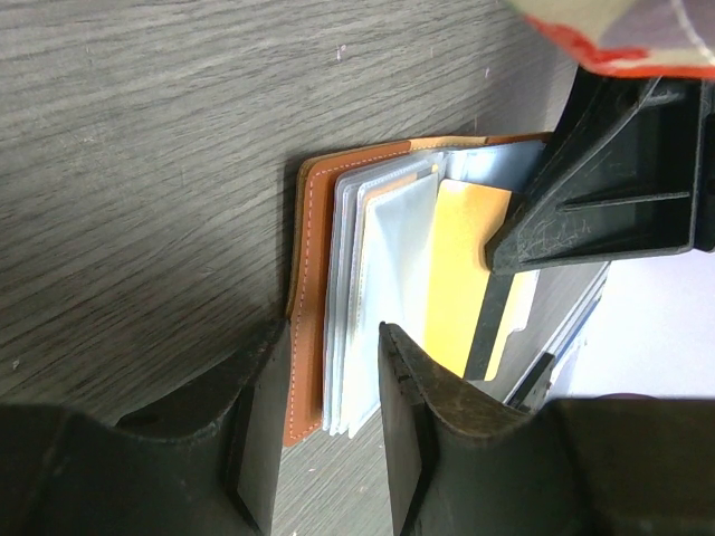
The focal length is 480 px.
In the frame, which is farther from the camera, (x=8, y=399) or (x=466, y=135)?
(x=466, y=135)

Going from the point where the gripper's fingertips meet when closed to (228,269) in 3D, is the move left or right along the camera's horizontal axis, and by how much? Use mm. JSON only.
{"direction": "left", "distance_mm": 26}

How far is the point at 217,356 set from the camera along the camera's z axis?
133 millimetres

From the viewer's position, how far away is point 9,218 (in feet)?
0.268

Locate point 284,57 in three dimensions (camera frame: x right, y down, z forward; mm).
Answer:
(-18, -52, 117)

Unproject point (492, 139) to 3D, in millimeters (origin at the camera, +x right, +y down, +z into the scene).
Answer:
(57, -55, 208)

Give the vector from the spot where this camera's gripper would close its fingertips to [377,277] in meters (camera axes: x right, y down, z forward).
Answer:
(0.015, -0.016, 0.013)

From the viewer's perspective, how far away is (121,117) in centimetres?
9.1

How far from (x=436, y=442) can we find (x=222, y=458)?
0.029 meters

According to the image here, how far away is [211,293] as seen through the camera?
124mm

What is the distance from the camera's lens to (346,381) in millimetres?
168

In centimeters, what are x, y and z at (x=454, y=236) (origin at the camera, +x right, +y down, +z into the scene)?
(3.8, -1.3, 19.2)

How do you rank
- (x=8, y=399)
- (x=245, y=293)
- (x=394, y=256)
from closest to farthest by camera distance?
1. (x=8, y=399)
2. (x=245, y=293)
3. (x=394, y=256)

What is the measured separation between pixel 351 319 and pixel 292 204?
44 mm

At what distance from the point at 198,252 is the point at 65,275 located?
0.031 m

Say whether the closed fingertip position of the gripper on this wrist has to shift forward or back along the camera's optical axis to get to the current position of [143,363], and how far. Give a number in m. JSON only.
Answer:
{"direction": "back", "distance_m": 0.035}

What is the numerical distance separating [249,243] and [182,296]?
23mm

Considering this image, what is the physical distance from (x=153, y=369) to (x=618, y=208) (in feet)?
0.609

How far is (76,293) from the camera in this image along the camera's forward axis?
9.6cm

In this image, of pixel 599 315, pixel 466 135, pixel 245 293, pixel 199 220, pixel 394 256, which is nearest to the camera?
pixel 199 220

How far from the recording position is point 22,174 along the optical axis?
81mm

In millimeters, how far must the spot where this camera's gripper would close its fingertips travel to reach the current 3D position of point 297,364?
19

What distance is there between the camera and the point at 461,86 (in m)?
0.190

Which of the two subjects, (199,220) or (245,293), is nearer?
(199,220)

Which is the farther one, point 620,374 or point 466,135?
point 620,374

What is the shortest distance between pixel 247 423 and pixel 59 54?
7.1 cm

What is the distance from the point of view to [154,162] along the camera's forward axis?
3.93 inches
